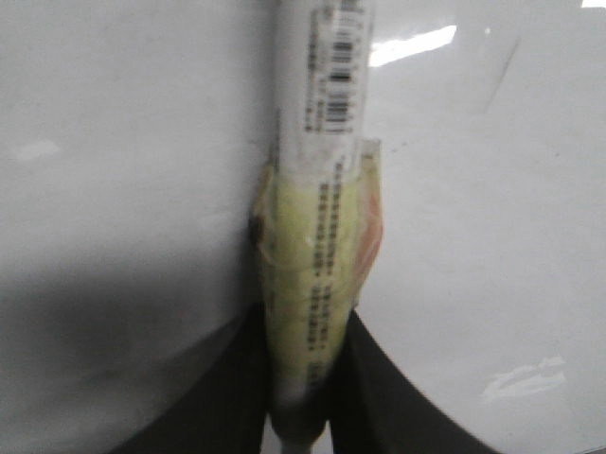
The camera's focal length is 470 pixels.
<question>Is point (171,95) or point (567,327) the nearer one? Tell me briefly.</question>
<answer>Point (171,95), it seems.</answer>
<question>the depth at point (532,120), in cm? Tell me briefly.</question>
<answer>That's 10.3 cm.</answer>
<question>Guess how far point (298,267) is from the lens. [cm] Tell me briefly.</question>
<answer>Depth: 8.5 cm.</answer>
<question>What's the camera's distance to point (8,256), in cm? Tell me briefly.</question>
<answer>About 10.0 cm from the camera.</answer>
<question>Q: distance between point (567,327) and point (252,365), in cm? Tell me briefly.</question>
<answer>It comes to 9.2 cm.</answer>
<question>please estimate depth for point (252,365)
[cm] Tell me briefly.</question>
<answer>8.5 cm or so.</answer>
